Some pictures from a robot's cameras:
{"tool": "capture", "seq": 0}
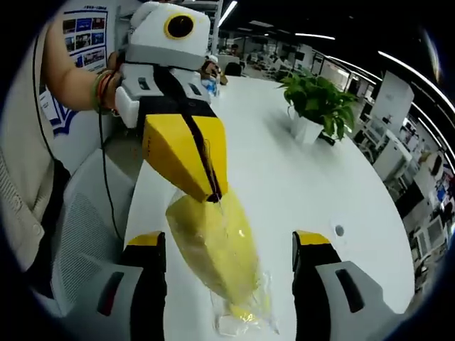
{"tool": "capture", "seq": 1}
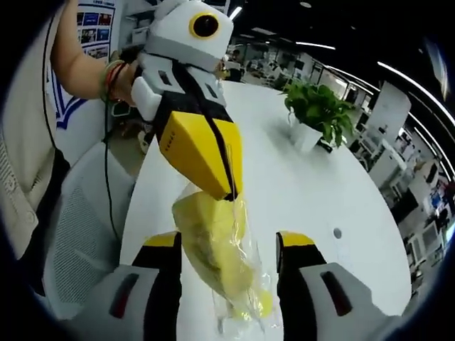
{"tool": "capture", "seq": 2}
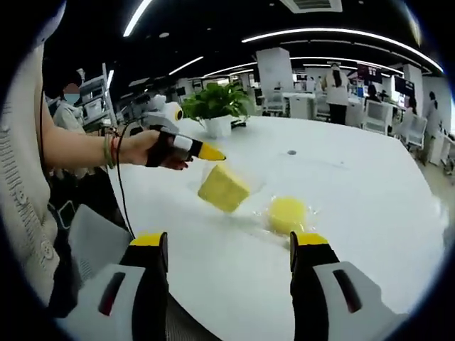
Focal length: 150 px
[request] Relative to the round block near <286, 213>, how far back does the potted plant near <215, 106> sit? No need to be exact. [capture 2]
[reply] 46cm.
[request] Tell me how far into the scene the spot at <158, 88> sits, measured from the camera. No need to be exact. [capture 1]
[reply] 8cm.
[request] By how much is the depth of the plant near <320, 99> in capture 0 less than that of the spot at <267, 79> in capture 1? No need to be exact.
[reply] 435cm.
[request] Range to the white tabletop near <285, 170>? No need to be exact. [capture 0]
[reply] 50cm.
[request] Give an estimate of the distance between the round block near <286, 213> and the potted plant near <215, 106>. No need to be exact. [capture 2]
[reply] 64cm.
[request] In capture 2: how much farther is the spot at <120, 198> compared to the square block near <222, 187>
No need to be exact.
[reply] 20cm.
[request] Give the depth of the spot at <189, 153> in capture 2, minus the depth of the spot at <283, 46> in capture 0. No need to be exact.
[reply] -383cm.
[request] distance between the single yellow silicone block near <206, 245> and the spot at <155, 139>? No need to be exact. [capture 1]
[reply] 55cm.
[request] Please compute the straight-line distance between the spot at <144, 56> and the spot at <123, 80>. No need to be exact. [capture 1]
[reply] 8cm.
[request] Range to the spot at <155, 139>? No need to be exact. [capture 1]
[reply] 54cm.
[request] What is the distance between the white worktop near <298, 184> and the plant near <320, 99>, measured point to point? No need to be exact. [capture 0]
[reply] 33cm.
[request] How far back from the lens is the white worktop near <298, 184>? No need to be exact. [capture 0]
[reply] 46cm.
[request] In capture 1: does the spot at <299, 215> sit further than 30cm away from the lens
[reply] Yes.
